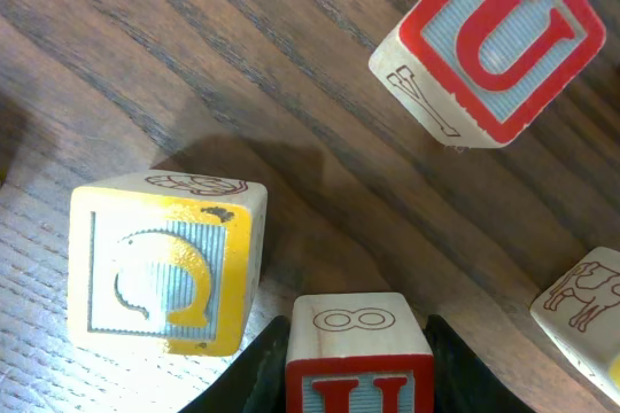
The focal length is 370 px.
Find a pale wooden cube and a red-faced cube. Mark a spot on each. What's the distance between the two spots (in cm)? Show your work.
Pale wooden cube: pixel (361, 355), depth ≈ 7.3 cm
Red-faced cube: pixel (478, 59), depth ≈ 6.5 cm
Difference across the image ≈ 5.9 cm
Depth difference = 7.3 - 6.5 = 0.8 cm
Total distance = √(difference across the image² + depth difference²) = √(5.9² + 0.8²) = 6.0 cm
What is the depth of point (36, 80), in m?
0.084
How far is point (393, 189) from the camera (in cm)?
9.8
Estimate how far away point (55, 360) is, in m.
0.097
